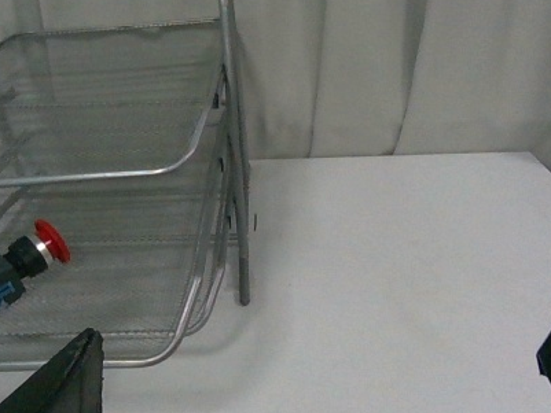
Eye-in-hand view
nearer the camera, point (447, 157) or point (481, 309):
point (481, 309)
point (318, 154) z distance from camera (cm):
75
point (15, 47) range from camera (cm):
63
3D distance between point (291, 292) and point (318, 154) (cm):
28
